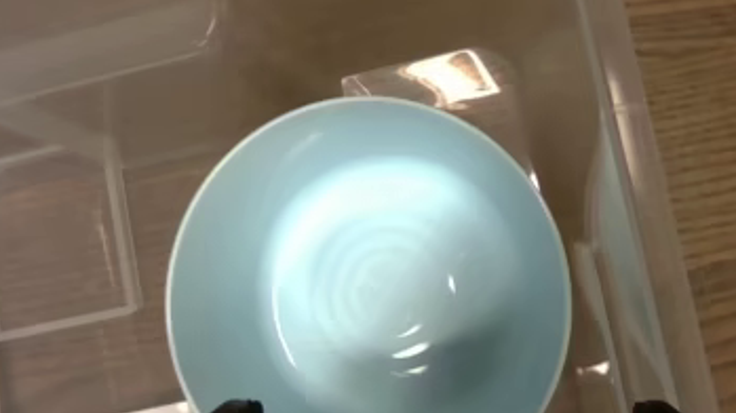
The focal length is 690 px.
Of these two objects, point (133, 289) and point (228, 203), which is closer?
point (228, 203)

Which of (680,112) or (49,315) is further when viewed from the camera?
(49,315)

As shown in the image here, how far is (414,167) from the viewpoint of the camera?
230mm

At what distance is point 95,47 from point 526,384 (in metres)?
0.162

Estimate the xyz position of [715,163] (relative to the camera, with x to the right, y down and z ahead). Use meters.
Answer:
(0.132, -0.016, 0.248)

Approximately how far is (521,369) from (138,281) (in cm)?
16.8

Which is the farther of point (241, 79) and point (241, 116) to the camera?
point (241, 116)

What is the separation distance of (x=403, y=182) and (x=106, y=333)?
15.0cm

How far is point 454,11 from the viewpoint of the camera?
233 millimetres

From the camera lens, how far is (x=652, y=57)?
0.255 metres

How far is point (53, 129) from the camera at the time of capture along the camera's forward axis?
0.904ft

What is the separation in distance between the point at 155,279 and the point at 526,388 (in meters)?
0.164

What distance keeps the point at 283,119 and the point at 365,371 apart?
8.8 cm

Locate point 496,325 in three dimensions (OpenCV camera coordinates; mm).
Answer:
(42, 38, 219)

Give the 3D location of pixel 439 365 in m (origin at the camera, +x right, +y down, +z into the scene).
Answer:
(0.024, 0.053, 0.227)

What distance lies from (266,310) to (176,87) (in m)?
0.084

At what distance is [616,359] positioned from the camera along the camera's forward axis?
25.2 cm

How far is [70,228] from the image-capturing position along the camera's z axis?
0.994ft

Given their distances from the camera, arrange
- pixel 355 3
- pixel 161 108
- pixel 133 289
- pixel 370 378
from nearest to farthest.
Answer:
1. pixel 355 3
2. pixel 370 378
3. pixel 161 108
4. pixel 133 289

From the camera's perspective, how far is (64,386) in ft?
0.986

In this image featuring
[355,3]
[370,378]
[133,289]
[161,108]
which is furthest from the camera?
[133,289]

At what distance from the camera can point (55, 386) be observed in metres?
0.302

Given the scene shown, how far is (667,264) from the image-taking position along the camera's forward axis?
13.0 cm
